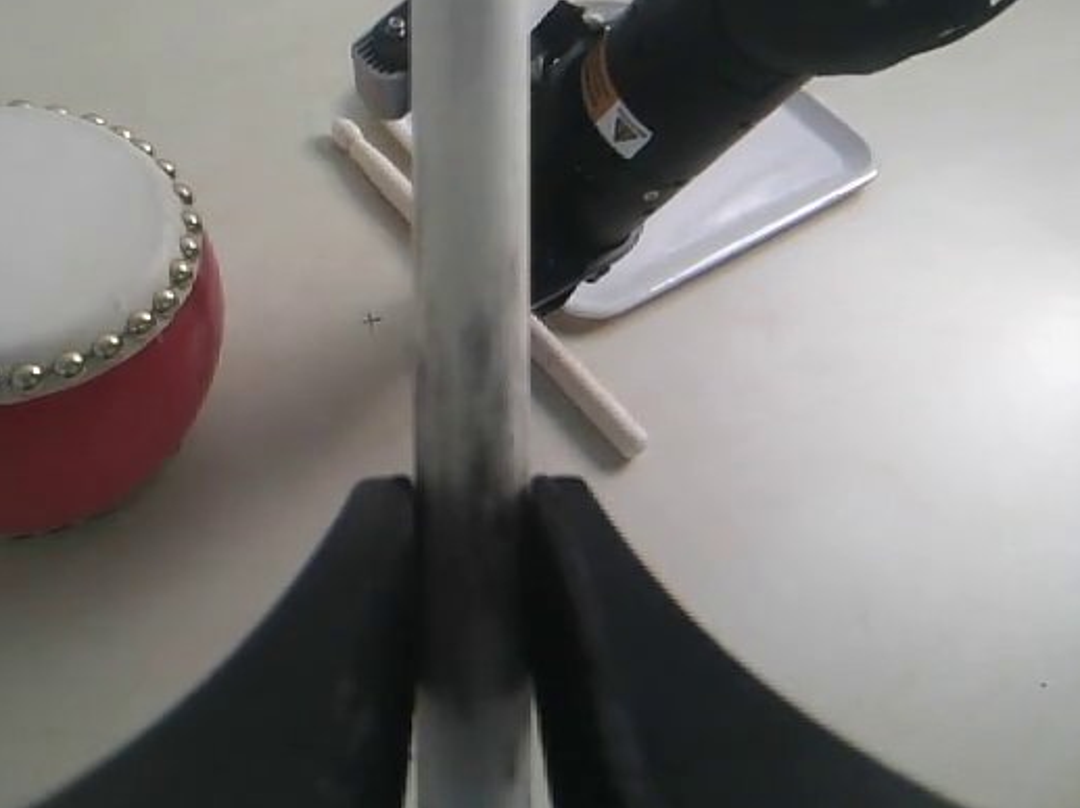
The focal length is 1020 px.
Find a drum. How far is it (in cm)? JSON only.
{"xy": [11, 289], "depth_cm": 30.6}
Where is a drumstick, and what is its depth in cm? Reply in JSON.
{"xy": [600, 408], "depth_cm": 44.8}
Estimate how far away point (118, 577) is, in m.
0.364
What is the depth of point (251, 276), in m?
0.463
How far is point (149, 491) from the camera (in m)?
0.386
